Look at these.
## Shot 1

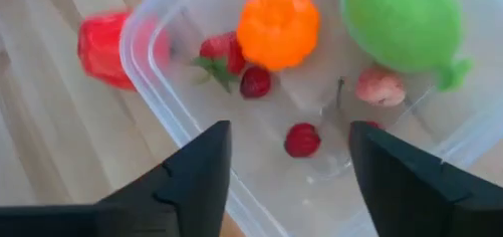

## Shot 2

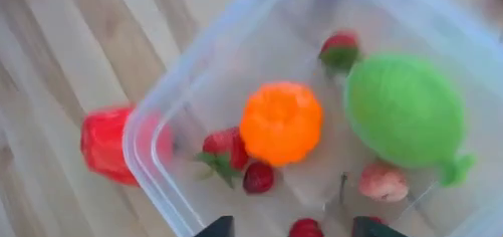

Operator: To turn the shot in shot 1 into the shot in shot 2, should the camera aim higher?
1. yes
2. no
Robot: 1
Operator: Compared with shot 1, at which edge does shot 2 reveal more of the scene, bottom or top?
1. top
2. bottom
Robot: 1
